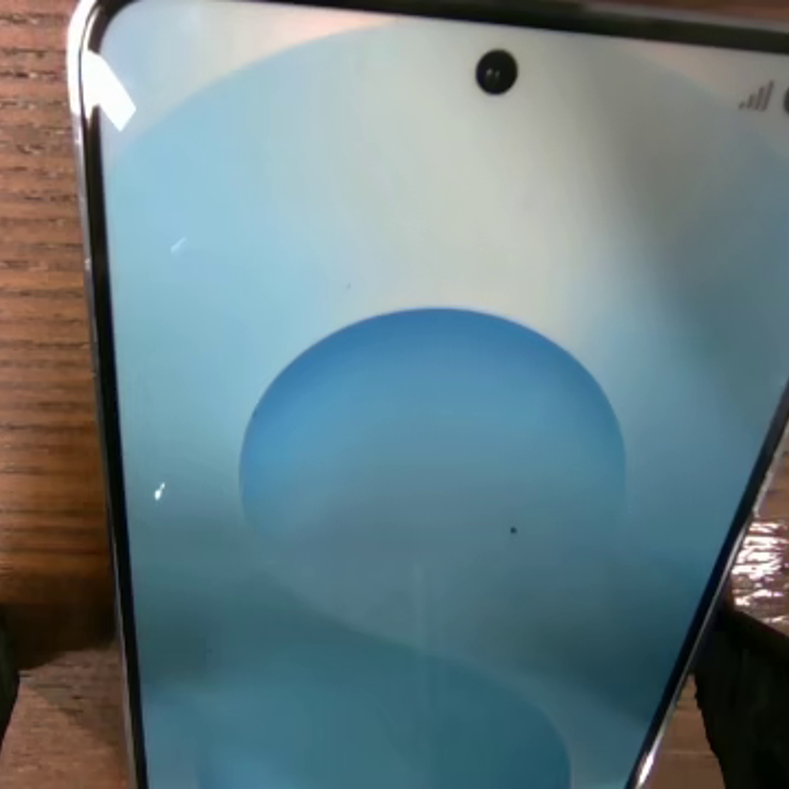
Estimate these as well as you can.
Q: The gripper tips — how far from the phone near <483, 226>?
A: roughly 0.059 m
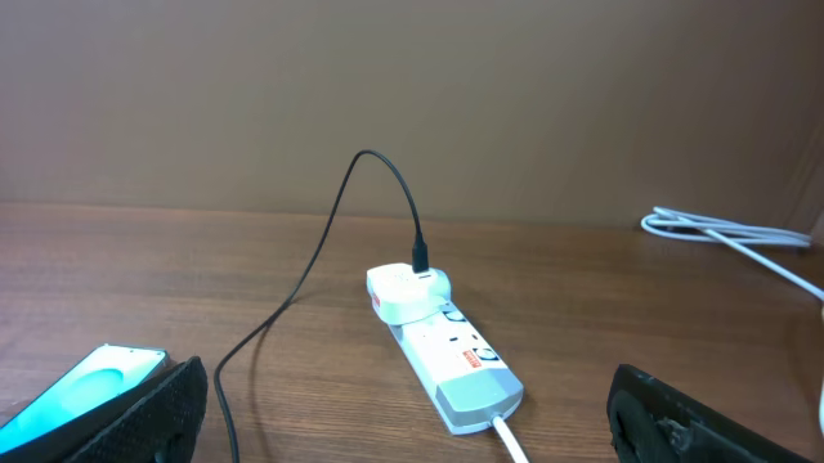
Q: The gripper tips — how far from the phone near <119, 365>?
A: roughly 0.350 m
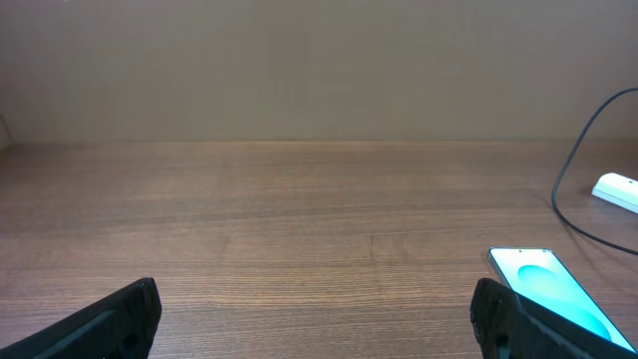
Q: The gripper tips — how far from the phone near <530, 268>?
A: roughly 0.327 m
